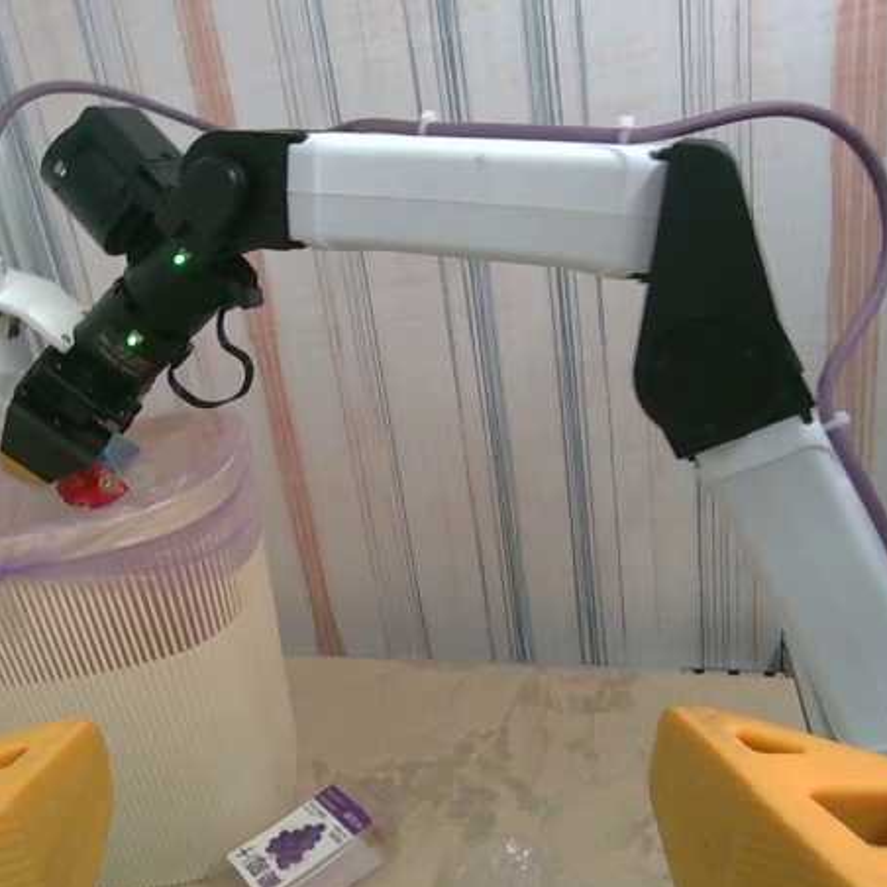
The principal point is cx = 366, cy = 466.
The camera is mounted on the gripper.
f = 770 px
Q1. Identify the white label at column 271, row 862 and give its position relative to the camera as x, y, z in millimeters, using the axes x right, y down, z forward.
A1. (-65, 269, 517)

